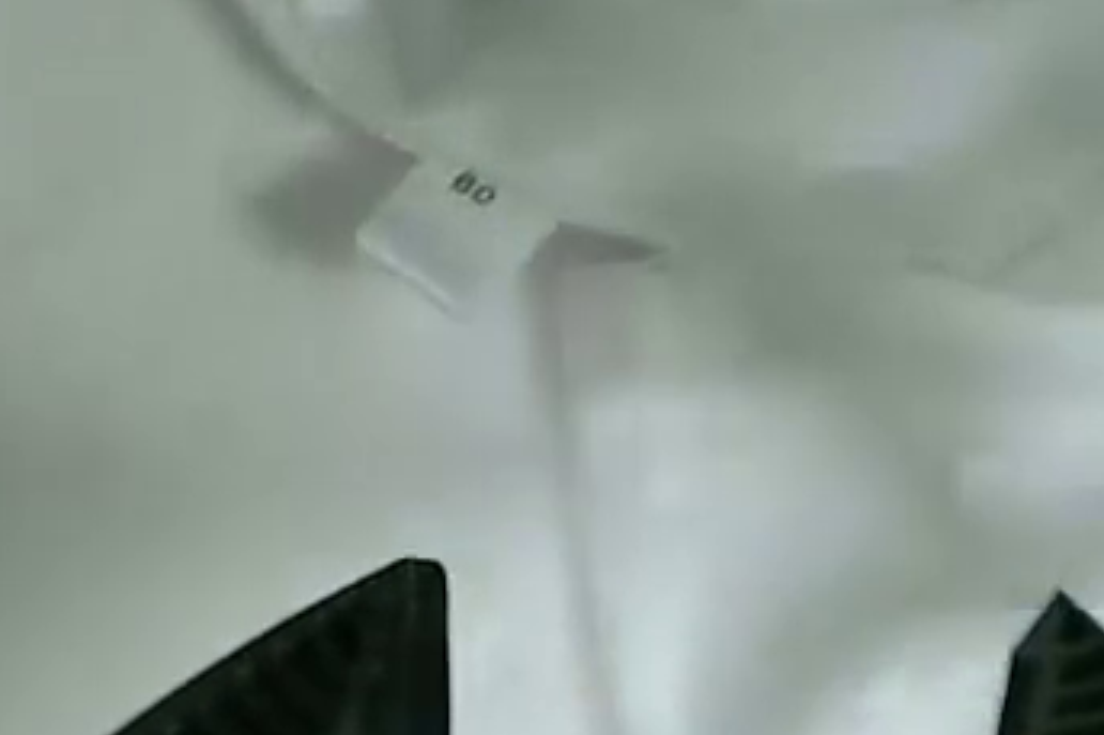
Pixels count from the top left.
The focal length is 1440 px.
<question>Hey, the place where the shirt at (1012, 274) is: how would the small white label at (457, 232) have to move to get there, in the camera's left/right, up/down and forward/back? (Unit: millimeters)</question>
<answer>right: 61 mm / down: 4 mm / forward: 9 mm</answer>
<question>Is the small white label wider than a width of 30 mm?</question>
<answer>no</answer>
